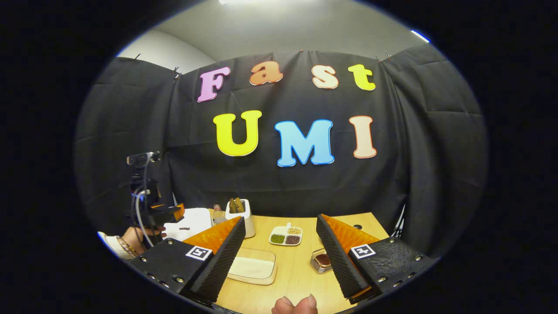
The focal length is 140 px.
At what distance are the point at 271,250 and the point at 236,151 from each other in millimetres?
650

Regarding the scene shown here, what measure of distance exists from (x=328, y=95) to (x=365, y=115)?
27.1cm

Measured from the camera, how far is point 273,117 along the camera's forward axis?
30.50 inches

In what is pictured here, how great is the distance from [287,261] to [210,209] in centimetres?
69.3

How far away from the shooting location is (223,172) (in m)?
0.84

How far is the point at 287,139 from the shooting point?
0.78 meters

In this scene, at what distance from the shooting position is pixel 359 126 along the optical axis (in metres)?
0.71

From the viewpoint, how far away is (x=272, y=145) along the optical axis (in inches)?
31.24

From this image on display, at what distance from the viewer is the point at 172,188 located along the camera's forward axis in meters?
0.81

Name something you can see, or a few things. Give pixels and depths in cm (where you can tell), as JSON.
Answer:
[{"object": "holder", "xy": [246, 213], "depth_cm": 61.5}, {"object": "cooker", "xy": [193, 220], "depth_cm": 53.2}, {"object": "wooden table", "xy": [301, 278]}]

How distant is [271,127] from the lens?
78.2 cm

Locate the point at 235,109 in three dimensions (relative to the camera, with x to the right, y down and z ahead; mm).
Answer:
(-275, -357, 783)

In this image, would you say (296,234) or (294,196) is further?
(294,196)

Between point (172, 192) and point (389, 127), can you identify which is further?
point (172, 192)

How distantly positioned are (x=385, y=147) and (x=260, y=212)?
93.4 cm

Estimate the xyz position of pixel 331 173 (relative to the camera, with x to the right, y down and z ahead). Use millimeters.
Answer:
(294, 89, 767)

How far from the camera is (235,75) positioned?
0.76m
